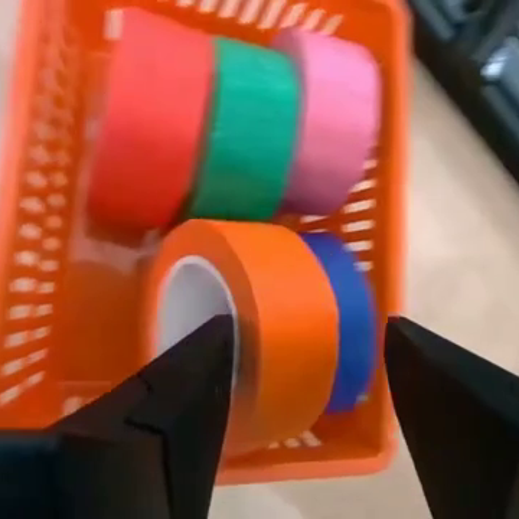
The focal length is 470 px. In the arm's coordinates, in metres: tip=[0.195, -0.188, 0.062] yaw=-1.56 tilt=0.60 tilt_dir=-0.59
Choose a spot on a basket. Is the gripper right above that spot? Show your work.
Basket: pixel (28, 274)
Going straight down, the gripper lands at: (310, 337)
Gap right in the image: about -0.066 m
Gap up in the image: about 0.016 m
Image right, in the arm's axes = (cos(yaw), sin(yaw)) = (cos(-1.56), sin(-1.56)) = (0.011, -1.000)
Image up, in the arm's axes = (-sin(yaw), cos(yaw)) = (1.000, 0.011)
Move = gap right * image right + gap up * image up = -0.066 * (0.011, -1.000) + 0.016 * (1.000, 0.011) = (0.015, 0.066) m
Target = tip + move = (0.195, -0.188) + (0.015, 0.066) = (0.210, -0.122) m
Distance to move = sqrt(0.015^2 + 0.066^2) = 0.068 m
Lined up (within 0.02 m)? 0.068 >= 0.02, so no
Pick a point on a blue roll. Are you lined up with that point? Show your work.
Blue roll: pixel (348, 332)
Going straight down, the gripper lands at: (310, 337)
Gap right in the image: about 0.019 m
Gap up in the image: about 0.001 m
Image right, in the arm's axes = (cos(yaw), sin(yaw)) = (cos(-1.56), sin(-1.56)) = (0.011, -1.000)
Image up, in the arm's axes = (-sin(yaw), cos(yaw)) = (1.000, 0.011)
Move = gap right * image right + gap up * image up = 0.019 * (0.011, -1.000) + 0.001 * (1.000, 0.011) = (0.001, -0.019) m
Target = tip + move = (0.195, -0.188) + (0.001, -0.019) = (0.196, -0.207) m
Distance to move = sqrt(0.001^2 + (-0.019)^2) = 0.019 m
Lined up (within 0.02 m)? 0.019 < 0.02, so yes
